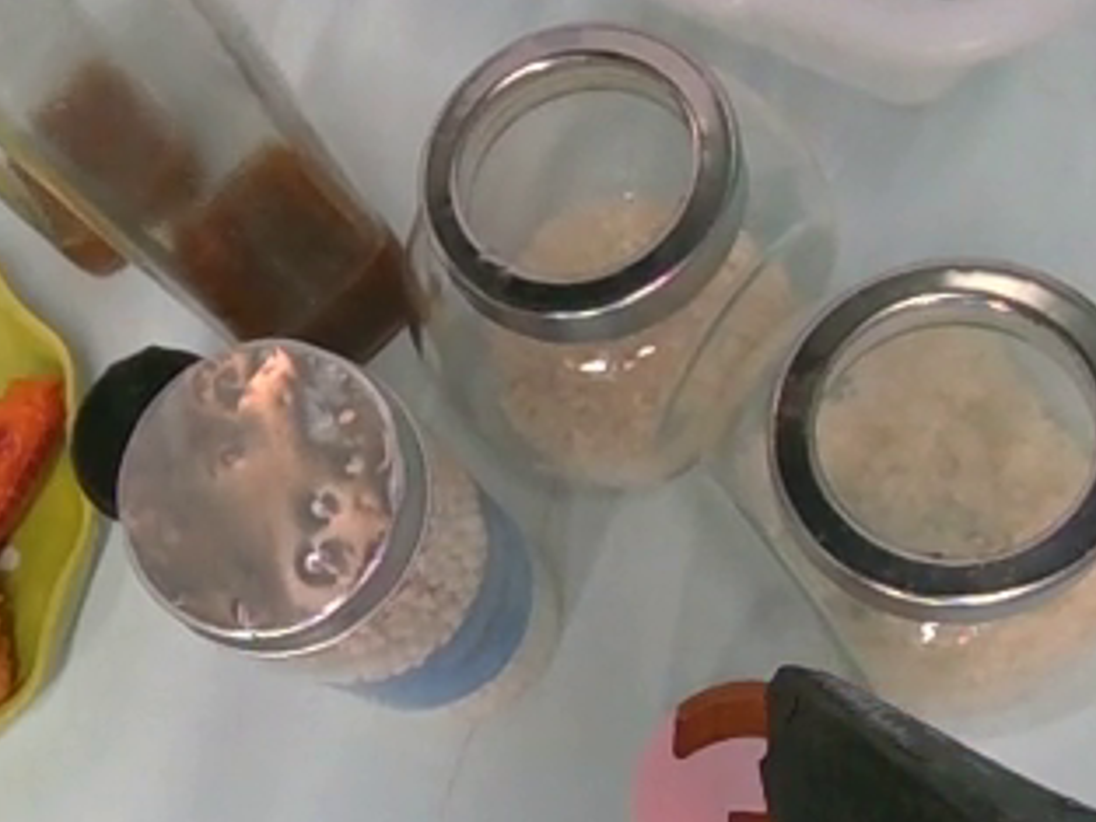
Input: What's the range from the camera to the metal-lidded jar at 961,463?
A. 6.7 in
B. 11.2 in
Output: B.
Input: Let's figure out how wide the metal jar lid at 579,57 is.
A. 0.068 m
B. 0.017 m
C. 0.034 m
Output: A.
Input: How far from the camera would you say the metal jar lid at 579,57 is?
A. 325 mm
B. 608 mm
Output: A.
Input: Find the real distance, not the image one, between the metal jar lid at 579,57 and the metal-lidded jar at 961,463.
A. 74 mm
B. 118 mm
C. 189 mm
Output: B.
